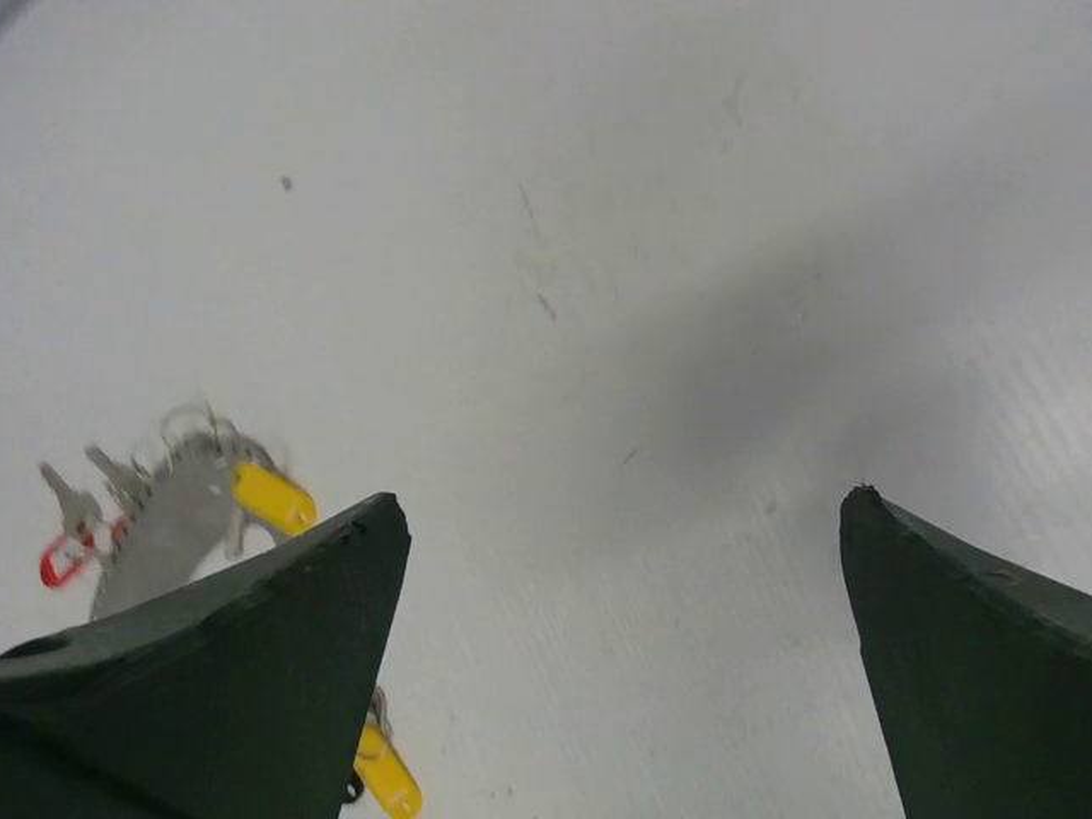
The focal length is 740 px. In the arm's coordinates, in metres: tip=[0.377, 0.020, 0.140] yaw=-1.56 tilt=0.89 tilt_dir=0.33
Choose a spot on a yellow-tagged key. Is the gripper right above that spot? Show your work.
Yellow-tagged key: pixel (277, 502)
Where the gripper would land: (753, 445)
Offset right in the image ≈ -0.221 m
Offset up in the image ≈ -0.034 m
Image right, in the arm's axes = (cos(yaw), sin(yaw)) = (cos(-1.56), sin(-1.56)) = (0.011, -1.000)
Image up, in the arm's axes = (-sin(yaw), cos(yaw)) = (1.000, 0.011)
Move = offset right * image right + offset up * image up = -0.221 * (0.011, -1.000) + (-0.034) * (1.000, 0.011) = (-0.036, 0.221) m
New position = tip + move = (0.377, 0.020) + (-0.036, 0.221) = (0.341, 0.241) m
Length of the move = sqrt((-0.036)^2 + 0.221^2) = 0.224 m
Lined up (within 0.02 m)? 0.224 >= 0.02, so no
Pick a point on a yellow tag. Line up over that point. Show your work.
Yellow tag: pixel (383, 772)
Where the gripper would land: (753, 445)
Offset right in the image ≈ -0.166 m
Offset up in the image ≈ -0.153 m
Image right, in the arm's axes = (cos(yaw), sin(yaw)) = (cos(-1.56), sin(-1.56)) = (0.011, -1.000)
Image up, in the arm's axes = (-sin(yaw), cos(yaw)) = (1.000, 0.011)
Move = offset right * image right + offset up * image up = -0.166 * (0.011, -1.000) + (-0.153) * (1.000, 0.011) = (-0.155, 0.164) m
New position = tip + move = (0.377, 0.020) + (-0.155, 0.164) = (0.222, 0.184) m
Length of the move = sqrt((-0.155)^2 + 0.164^2) = 0.226 m
Lined up already (within 0.02 m)? 0.226 >= 0.02, so no
